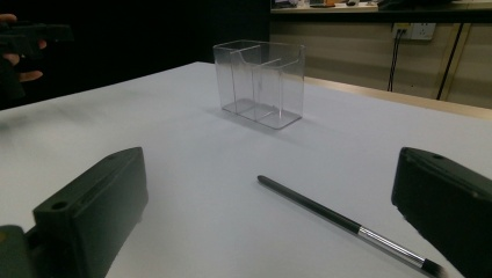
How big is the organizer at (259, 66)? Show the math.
Actual size ~ 12.4 cm
Edges: (256, 122), (259, 41)
Size in the image = sqrt((259 - 256)**2 + (122 - 41)**2) = 81 px
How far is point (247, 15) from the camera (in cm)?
126.1
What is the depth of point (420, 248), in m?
0.17
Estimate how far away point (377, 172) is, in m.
0.25
